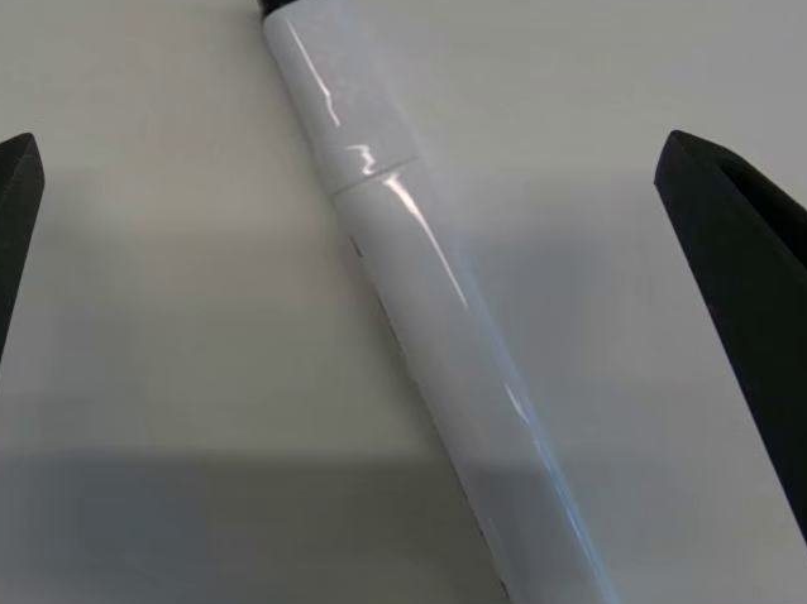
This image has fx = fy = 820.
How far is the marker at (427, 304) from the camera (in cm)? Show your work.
True size: about 1.6 cm
Opposite edges: (387, 322), (474, 284)
Apparent size = sqrt((474 - 387)^2 + (322 - 284)^2) = 95 px
Depth = focal length * true size / apparent size = 820 * 1.6 / 95 = 13.8 cm
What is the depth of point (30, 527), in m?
0.136
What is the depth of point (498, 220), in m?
0.145
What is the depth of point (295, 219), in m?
0.144
